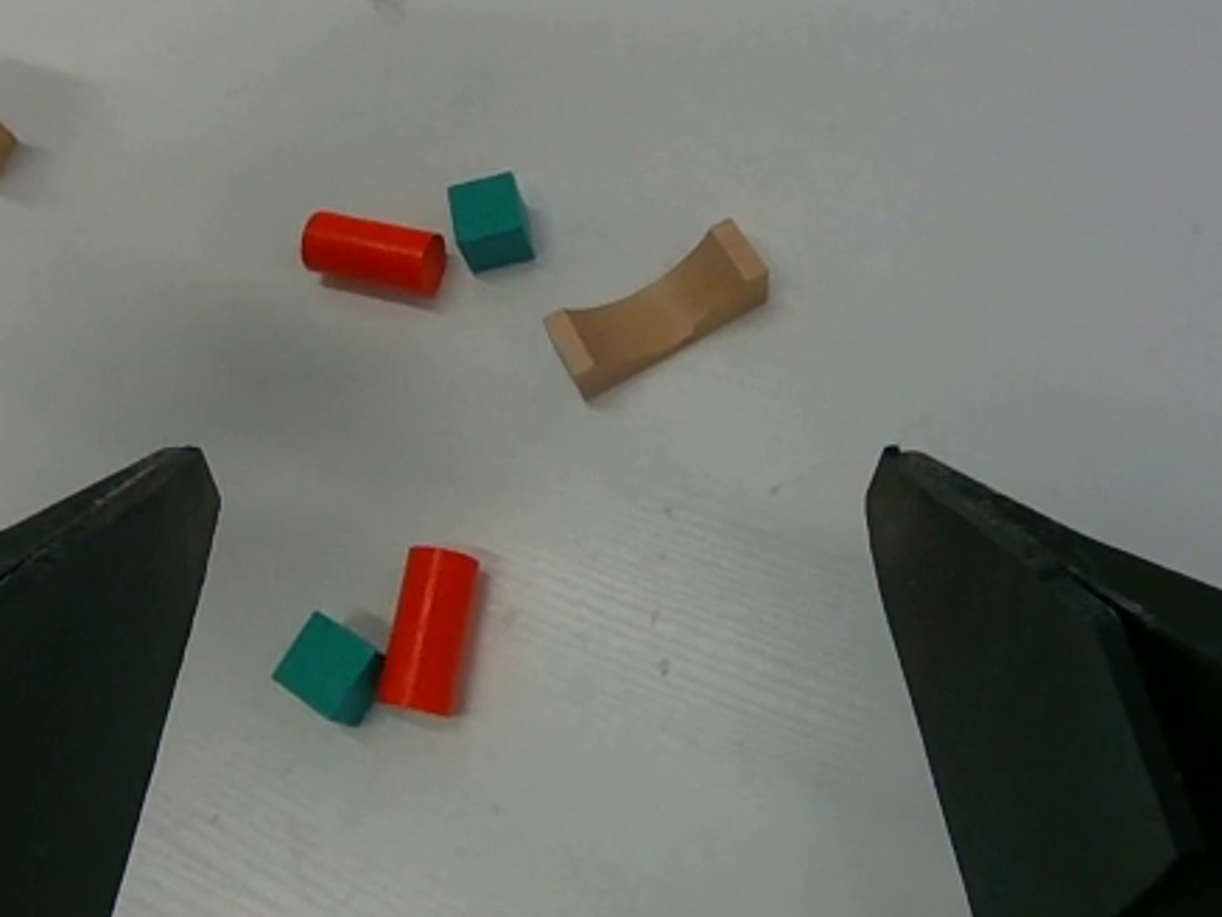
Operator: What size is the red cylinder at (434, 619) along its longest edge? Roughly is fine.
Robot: 5cm
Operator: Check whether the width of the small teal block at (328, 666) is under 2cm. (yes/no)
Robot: No
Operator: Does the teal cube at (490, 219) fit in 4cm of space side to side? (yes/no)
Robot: Yes
